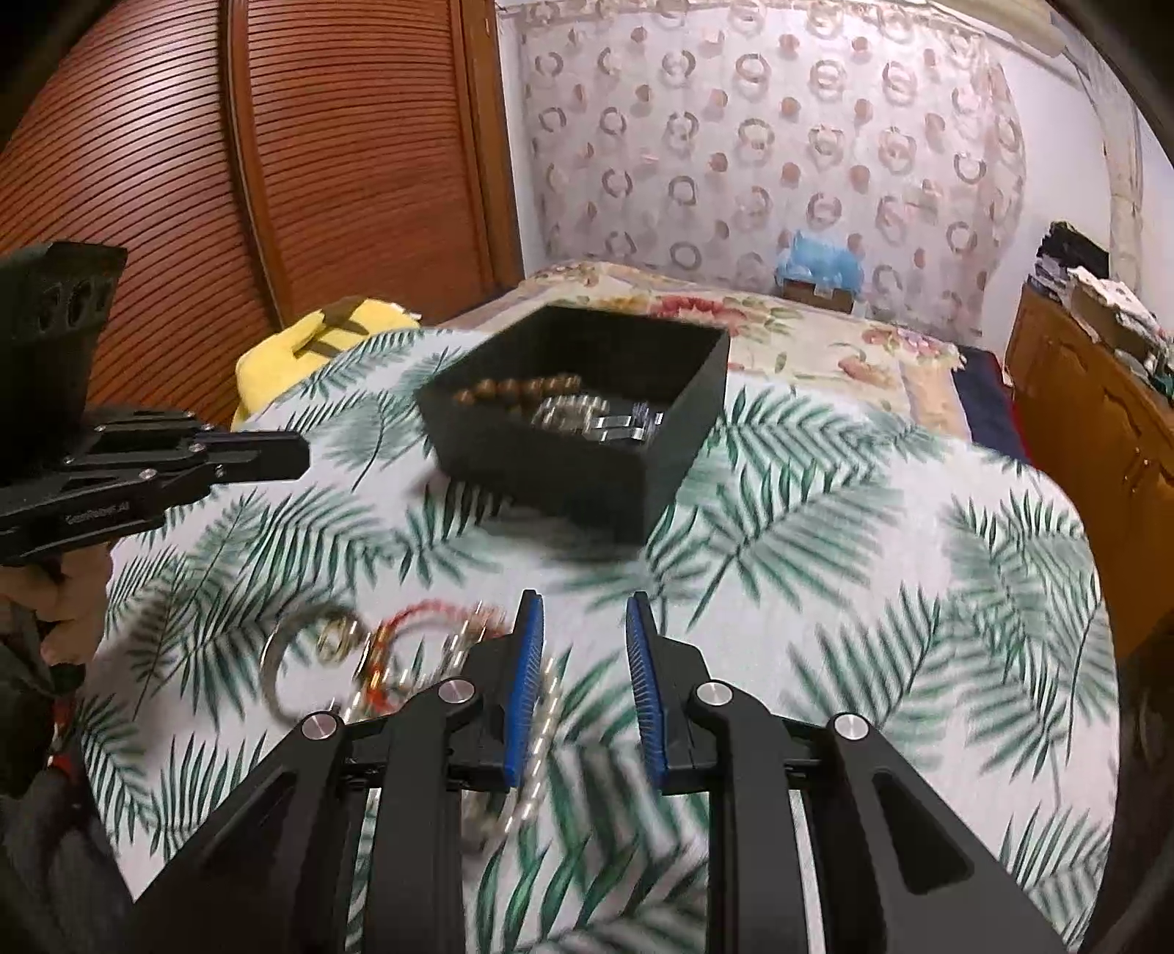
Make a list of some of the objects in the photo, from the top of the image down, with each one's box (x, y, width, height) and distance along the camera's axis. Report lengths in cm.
1. blue plastic bag: [776, 232, 88, 64], 154.5 cm
2. floral bed: [451, 261, 520, 179], 86.6 cm
3. yellow cloth: [233, 296, 185, 134], 56.8 cm
4. black box: [415, 306, 314, 237], 26.3 cm
5. brown beaded bracelet: [453, 374, 130, 32], 24.7 cm

